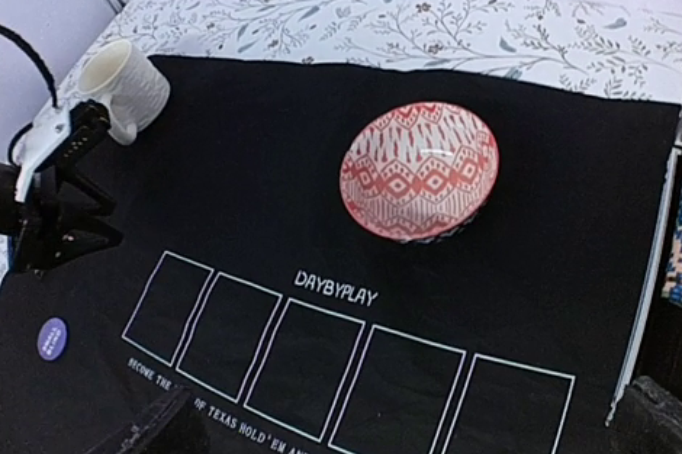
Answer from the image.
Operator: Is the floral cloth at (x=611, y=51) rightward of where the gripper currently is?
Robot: yes
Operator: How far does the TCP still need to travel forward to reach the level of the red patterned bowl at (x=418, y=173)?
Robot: Roughly 11.7 inches ahead of the tips.
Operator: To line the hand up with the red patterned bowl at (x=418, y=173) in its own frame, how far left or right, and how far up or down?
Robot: The in-plane displacement from the gripper axis to the red patterned bowl at (x=418, y=173) amounts to 0.5 inches right and 3.6 inches down.
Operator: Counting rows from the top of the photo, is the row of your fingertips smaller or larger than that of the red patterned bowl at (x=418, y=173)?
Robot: The row number is larger for the fingertips.
